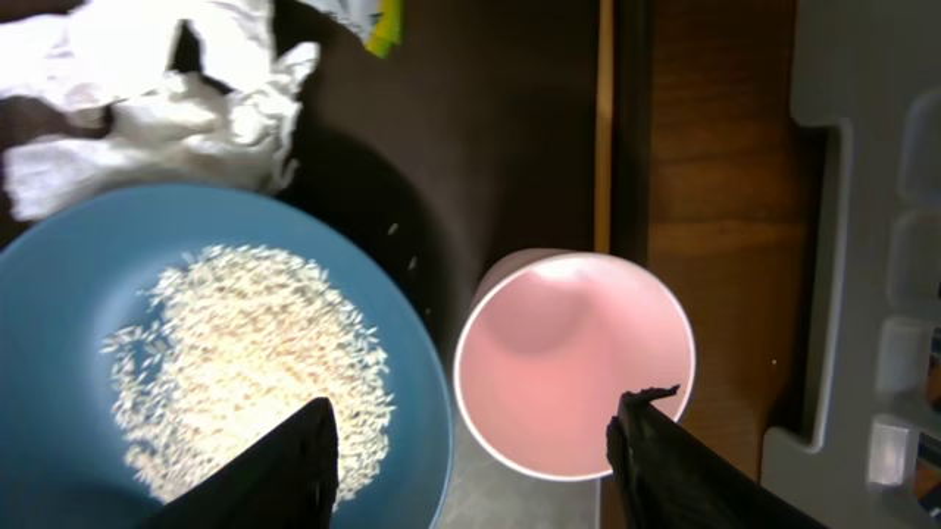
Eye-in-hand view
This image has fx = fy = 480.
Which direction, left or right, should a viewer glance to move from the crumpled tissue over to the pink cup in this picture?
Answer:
right
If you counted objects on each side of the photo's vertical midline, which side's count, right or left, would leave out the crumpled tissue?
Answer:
right
